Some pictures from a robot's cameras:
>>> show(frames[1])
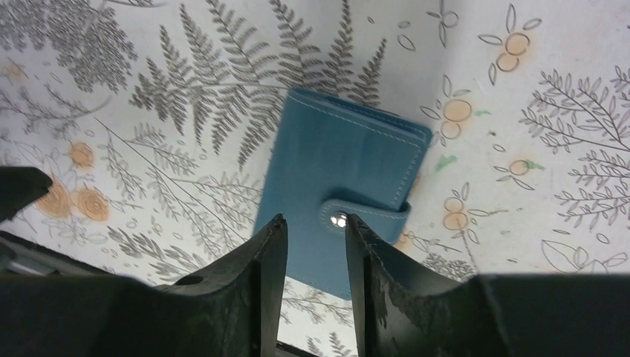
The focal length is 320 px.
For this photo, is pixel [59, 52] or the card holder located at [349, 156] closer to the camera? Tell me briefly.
The card holder located at [349, 156] is closer to the camera.
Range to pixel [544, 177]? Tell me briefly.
It's about 15.9 cm away.
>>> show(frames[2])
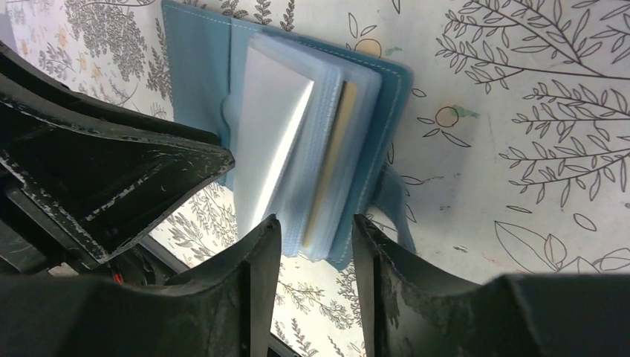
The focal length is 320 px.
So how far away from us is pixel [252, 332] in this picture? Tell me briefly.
8.9 cm from the camera.
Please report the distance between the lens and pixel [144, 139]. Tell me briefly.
Roughly 14.8 cm.
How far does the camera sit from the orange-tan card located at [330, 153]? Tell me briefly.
The camera is 13.5 cm from the orange-tan card located at [330, 153].
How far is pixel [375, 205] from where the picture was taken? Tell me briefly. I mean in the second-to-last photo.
It's roughly 16.5 cm from the lens.
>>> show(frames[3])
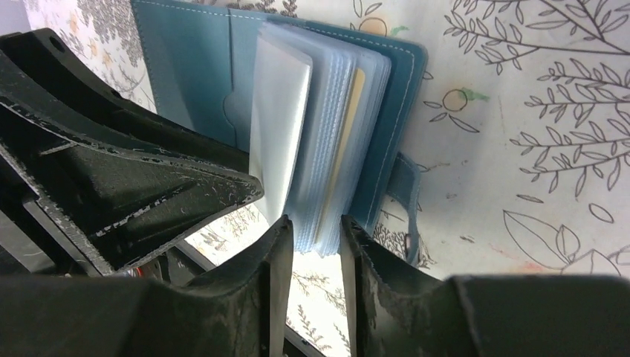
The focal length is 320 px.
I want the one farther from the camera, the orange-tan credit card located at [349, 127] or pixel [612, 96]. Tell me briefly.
Probably the orange-tan credit card located at [349, 127].
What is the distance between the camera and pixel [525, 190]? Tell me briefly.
I'd estimate 11.0 cm.
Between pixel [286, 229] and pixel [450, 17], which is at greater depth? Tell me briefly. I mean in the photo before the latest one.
It's pixel [286, 229].
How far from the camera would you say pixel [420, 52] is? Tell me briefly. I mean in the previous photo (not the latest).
I'd estimate 12.2 cm.
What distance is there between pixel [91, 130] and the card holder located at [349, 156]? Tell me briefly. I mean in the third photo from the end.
Around 18.1 cm.
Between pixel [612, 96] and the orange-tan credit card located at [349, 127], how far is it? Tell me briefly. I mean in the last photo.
They're about 8.0 cm apart.
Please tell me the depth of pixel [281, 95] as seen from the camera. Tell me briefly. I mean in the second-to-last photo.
Close to 13.6 cm.
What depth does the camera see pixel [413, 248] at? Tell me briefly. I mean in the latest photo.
Roughly 14.5 cm from the viewpoint.
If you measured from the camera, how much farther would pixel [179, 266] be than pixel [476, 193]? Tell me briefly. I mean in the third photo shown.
Around 21.2 cm, I think.
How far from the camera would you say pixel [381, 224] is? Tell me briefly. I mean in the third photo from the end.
16.8 cm, roughly.
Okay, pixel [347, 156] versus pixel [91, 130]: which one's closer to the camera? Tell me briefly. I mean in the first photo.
Closer: pixel [347, 156]
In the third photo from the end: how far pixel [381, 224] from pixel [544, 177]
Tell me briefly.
About 8.4 cm.
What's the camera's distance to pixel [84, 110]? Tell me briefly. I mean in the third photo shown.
14.9 cm or so.
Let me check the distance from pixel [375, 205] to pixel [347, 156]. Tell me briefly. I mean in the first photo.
Approximately 2.9 cm.
